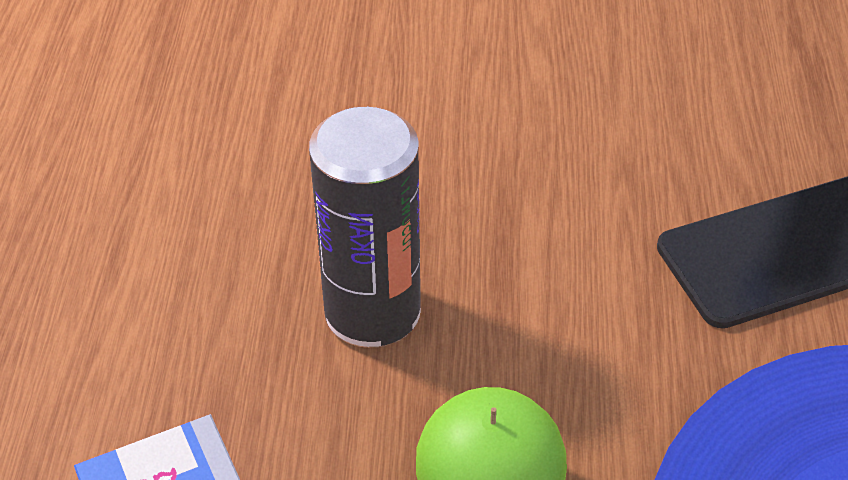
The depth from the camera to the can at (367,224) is 67.3 cm.
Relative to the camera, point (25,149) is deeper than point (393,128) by 18.6 cm.
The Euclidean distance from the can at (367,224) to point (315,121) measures 21.5 cm.
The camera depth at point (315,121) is 87.3 cm.
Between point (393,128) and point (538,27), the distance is 29.3 cm.
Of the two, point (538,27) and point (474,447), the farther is point (538,27).
